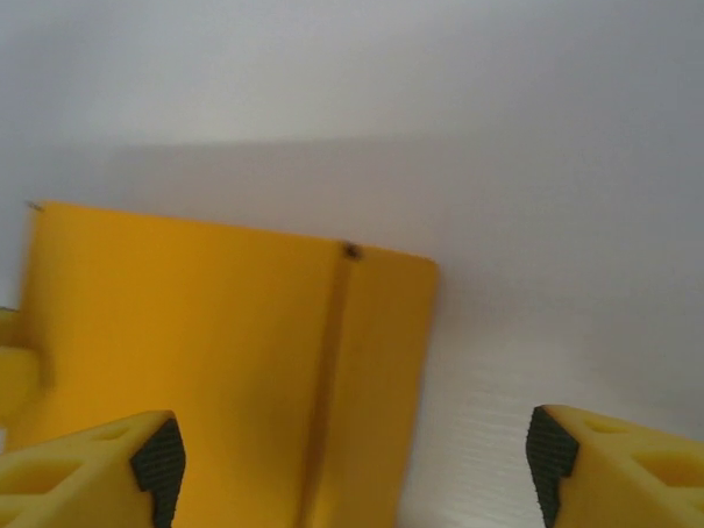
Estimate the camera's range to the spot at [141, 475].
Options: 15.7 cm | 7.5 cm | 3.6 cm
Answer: 7.5 cm
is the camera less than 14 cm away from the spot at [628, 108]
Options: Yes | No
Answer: Yes
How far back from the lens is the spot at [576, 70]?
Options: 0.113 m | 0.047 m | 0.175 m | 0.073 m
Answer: 0.113 m
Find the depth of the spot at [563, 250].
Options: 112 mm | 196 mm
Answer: 112 mm
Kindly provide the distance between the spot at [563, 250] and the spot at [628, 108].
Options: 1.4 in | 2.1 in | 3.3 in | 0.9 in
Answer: 1.4 in
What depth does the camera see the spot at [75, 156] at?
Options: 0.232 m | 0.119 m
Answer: 0.232 m
